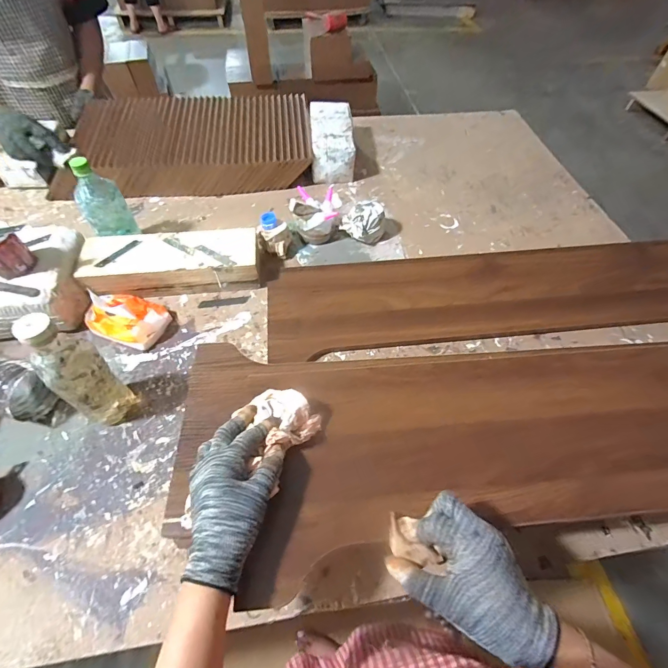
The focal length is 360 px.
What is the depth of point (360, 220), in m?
0.784
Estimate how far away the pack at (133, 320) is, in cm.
67.1
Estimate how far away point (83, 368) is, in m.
0.481
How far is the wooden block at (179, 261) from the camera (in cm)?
73.0
